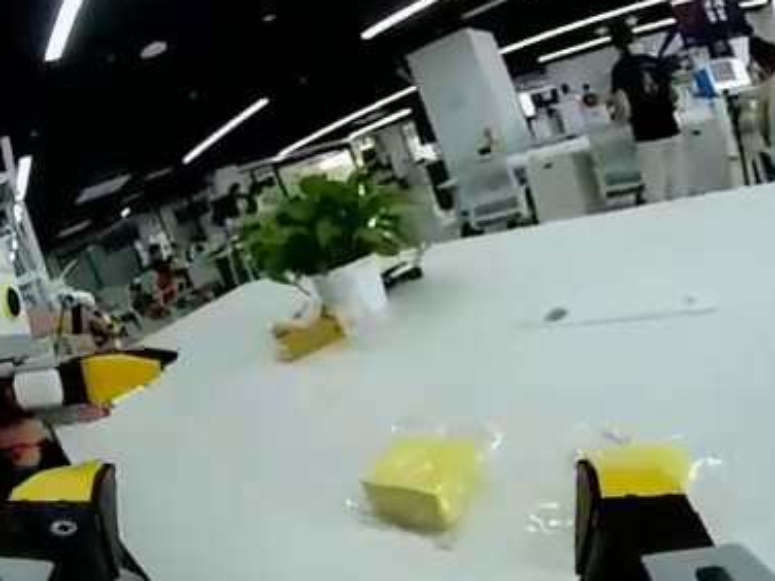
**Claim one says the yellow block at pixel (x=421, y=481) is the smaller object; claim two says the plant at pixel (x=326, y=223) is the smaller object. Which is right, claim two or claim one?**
claim one

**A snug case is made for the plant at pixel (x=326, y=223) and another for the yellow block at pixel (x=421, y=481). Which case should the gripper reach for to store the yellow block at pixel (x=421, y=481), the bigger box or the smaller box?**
the smaller box

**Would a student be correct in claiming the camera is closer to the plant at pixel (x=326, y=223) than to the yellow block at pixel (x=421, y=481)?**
no

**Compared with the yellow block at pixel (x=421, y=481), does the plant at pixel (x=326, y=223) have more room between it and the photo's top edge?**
no

